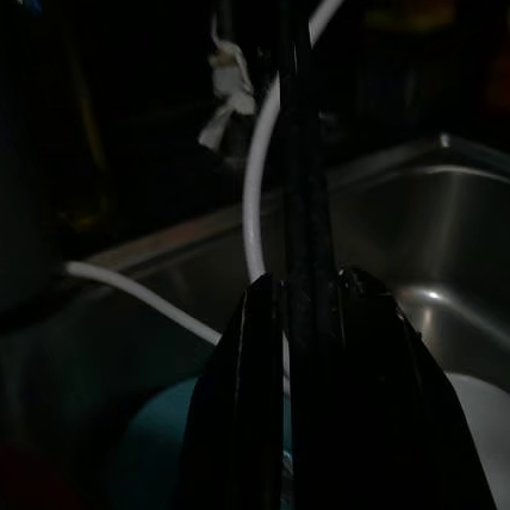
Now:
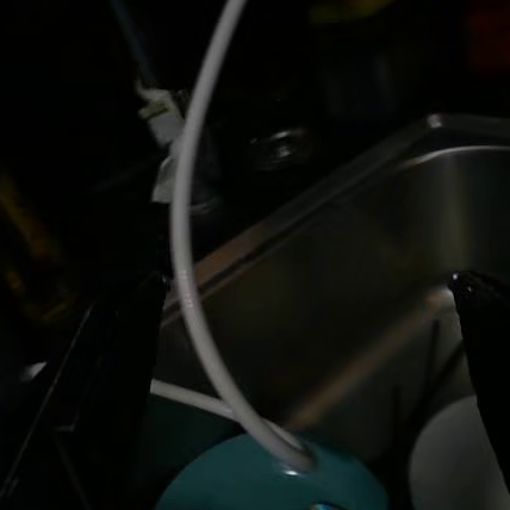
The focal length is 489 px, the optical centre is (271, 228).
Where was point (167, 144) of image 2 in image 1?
[225, 96]
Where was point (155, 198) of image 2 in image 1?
[201, 141]
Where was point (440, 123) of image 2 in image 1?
[447, 143]
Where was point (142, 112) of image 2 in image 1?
[210, 60]
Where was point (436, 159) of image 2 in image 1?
[442, 173]
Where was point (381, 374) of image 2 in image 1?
hidden
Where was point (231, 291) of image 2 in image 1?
hidden
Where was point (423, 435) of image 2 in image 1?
hidden
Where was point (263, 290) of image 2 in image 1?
[274, 248]
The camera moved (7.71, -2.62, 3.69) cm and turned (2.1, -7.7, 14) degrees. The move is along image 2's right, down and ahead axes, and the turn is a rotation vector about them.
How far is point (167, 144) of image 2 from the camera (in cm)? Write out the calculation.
Same point in image 1: (225, 96)
Lens distortion: small
With the camera's turn undone = (225, 96) rotated by (-2.1, 7.7, -14) degrees = (262, 123)
Parallax in x = 262 − 167 = 95 px
Pixels from centre = 262 − 271 = -9 px
Depth = (focal length × move right − pixels from centre × move ahead) ÷ parallax = (489 × 7.71 − (-9) × 3.69) ÷ 95 = (3770.19 − (-33.21)) ÷ 95 = 3803.4 ÷ 95 = 40.0 cm
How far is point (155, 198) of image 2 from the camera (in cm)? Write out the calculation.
Same point in image 1: (201, 141)
Lens distortion: small
With the camera's turn undone = (201, 141) rotated by (-2.1, 7.7, -14) degrees = (250, 171)
Parallax in x = 250 − 155 = 95 px
Pixels from centre = 250 − 271 = -21 px
Depth = (focal length × move right − pixels from centre × move ahead) ÷ parallax = (489 × 7.71 − (-21) × 3.69) ÷ 95 = (3770.19 − (-77.49)) ÷ 95 = 3847.68 ÷ 95 = 40.5 cm
